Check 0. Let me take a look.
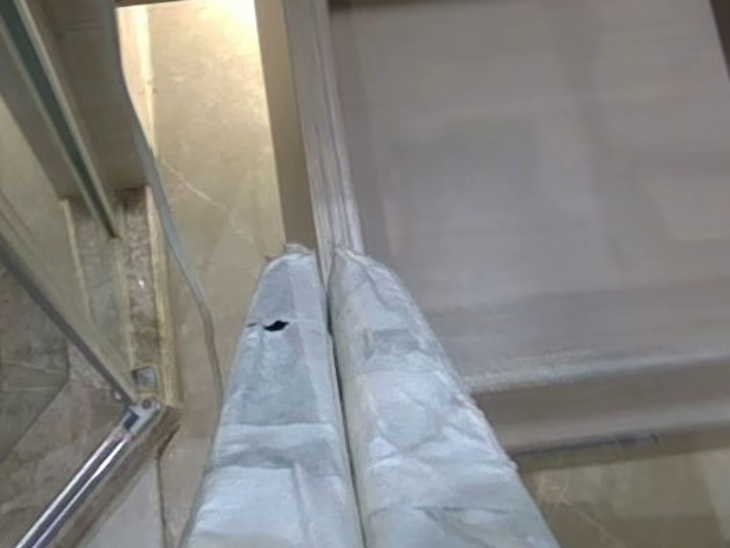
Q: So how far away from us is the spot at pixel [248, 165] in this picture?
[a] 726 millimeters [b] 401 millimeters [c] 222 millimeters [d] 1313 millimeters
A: a
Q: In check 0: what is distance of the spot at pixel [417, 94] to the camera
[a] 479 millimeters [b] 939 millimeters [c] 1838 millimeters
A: a
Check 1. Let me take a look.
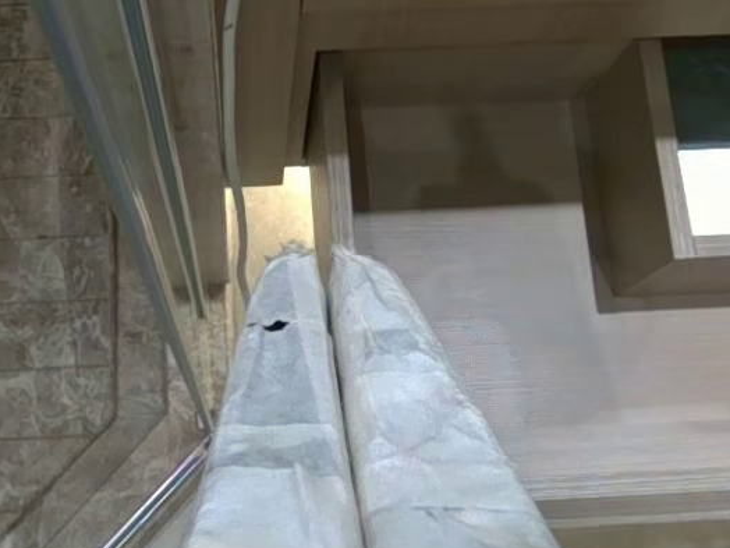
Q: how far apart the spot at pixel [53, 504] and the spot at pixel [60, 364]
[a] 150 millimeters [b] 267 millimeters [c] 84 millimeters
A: a
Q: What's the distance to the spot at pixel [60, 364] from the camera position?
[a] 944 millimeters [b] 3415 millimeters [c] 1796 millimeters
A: a
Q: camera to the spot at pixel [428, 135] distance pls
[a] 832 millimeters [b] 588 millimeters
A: a
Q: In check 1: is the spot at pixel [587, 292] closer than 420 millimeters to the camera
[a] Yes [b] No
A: b
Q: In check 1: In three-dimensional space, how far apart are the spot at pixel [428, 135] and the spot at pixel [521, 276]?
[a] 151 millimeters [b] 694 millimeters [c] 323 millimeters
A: a
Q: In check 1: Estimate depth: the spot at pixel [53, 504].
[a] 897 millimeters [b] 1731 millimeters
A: a
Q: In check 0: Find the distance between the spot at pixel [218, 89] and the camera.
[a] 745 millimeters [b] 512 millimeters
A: a
